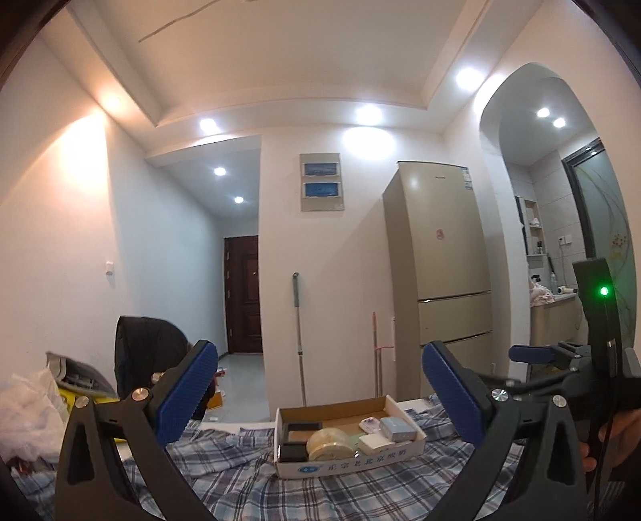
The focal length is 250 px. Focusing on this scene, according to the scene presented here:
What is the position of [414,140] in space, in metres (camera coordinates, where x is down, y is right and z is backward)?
(-1.197, 0.857, -1.918)

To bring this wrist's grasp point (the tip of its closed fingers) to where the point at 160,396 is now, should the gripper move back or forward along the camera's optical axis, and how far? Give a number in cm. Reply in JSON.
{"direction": "back", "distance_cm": 6.3}

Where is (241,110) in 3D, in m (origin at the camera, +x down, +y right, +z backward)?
(-1.297, -0.641, -1.620)

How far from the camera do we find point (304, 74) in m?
1.47

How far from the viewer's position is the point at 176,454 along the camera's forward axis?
275 millimetres

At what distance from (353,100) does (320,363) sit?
2.02 meters

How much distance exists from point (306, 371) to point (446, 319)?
3.290 feet

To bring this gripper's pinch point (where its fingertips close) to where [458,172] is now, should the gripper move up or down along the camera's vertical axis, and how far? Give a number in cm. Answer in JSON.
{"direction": "up", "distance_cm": 67.0}

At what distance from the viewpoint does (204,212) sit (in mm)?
3566

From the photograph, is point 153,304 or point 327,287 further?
point 153,304

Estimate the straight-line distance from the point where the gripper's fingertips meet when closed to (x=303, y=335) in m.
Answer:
1.61

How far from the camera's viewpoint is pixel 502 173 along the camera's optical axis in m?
1.43

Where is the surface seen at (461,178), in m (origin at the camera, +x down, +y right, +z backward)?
(-0.596, 0.914, -1.327)

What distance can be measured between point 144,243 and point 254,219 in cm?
252.1

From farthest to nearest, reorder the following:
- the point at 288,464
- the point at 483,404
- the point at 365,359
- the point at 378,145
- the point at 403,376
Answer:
the point at 378,145 > the point at 365,359 > the point at 403,376 > the point at 288,464 > the point at 483,404

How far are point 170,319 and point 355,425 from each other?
2.69 metres

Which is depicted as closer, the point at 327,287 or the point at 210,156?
the point at 327,287

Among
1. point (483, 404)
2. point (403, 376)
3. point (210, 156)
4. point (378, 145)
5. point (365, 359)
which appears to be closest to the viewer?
point (483, 404)

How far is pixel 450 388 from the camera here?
8.4 cm

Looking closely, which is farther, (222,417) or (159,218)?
(159,218)

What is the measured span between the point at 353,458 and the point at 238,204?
12.544 ft

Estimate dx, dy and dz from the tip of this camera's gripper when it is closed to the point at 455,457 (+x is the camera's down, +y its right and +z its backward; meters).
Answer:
(0.258, 0.211, -0.125)

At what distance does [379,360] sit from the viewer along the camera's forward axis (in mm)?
1431

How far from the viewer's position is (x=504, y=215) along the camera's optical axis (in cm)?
138.9

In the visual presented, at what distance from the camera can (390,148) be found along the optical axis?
189.3cm

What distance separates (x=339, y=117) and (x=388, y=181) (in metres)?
0.71

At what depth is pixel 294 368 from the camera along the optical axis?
1640mm
